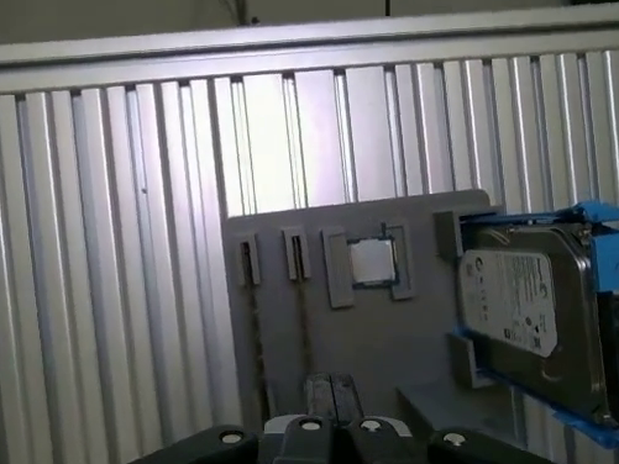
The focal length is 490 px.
- For my depth test, please say which of the hard drive located at (529, 309) and the spot at (279, 248) is the farther object.
- That's the spot at (279, 248).
- what depth is the spot at (33, 78) at
- Somewhere near 350 millimetres.
- Looking at this photo, what's the depth of the spot at (395, 402)?
- 369 millimetres, roughly.
- Check whether the distance from the camera to the gray holder located at (393, 346) exceeds 900 millimetres. (yes/no)
- no
- What's the camera's distance to the ram located at (258, 346)?
- Approximately 361 millimetres.
- how far is the spot at (71, 68) from the spot at (307, 162) in real life
- About 189 millimetres, straight-line.
- If I'm looking through this camera, how far away is the spot at (111, 47)?
- About 353 millimetres from the camera.
- Find the distance between the spot at (491, 309) and the camera.
- 323 millimetres.
